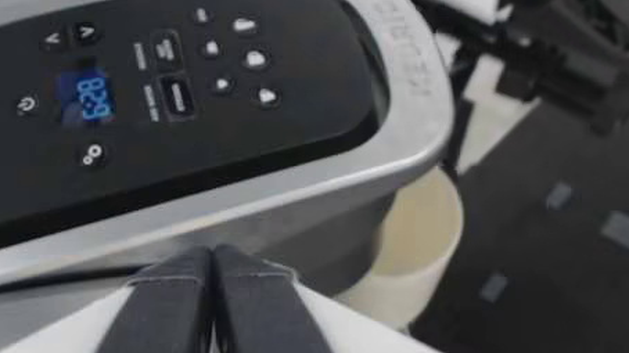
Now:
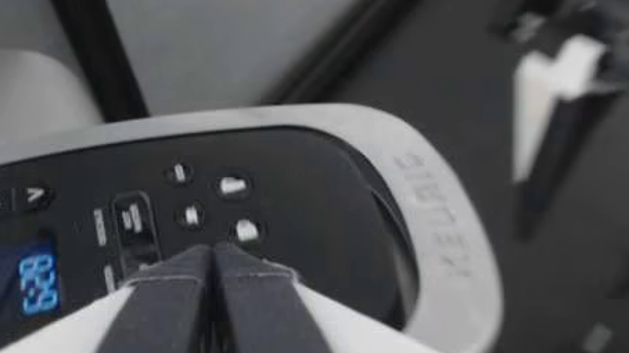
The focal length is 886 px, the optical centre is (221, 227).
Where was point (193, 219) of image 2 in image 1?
[213, 50]
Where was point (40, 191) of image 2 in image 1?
[91, 29]
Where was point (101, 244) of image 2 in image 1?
[141, 68]
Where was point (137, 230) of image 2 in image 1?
[170, 58]
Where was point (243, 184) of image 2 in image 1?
[252, 24]
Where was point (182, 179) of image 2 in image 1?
[203, 19]
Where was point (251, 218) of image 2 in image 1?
[259, 49]
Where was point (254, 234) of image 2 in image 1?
[261, 61]
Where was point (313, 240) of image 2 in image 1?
[308, 66]
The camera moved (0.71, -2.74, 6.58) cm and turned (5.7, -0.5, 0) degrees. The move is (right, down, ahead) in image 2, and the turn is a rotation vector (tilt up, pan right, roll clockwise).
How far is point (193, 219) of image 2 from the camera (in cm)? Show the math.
Same point in image 1: (213, 50)
Lens distortion: small
Corrected for the turn = (213, 50) rotated by (-5.7, 0.5, 0) degrees = (221, 140)
Shift in y = 140 - 219 = -79 px
Pixels from centre = 140 - 227 = -87 px
Depth = (focal length * move down - pixels from centre * move ahead) / shift = (886 * (-2.74) - (-87) * 6.58) / (-79) = (-2427.64 - (-572.46)) / (-79) = -1855.18 / (-79) = 23.5 cm
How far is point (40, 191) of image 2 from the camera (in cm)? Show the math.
Same point in image 1: (91, 29)
Lens distortion: small
Corrected for the turn = (91, 29) rotated by (-5.7, 0.5, 0) degrees = (101, 120)
Shift in y = 120 - 191 = -71 px
Pixels from centre = 120 - 227 = -107 px
Depth = (focal length * move down - pixels from centre * move ahead) / shift = (886 * (-2.74) - (-107) * 6.58) / (-71) = (-2427.64 - (-704.06)) / (-71) = -1723.58 / (-71) = 24.3 cm
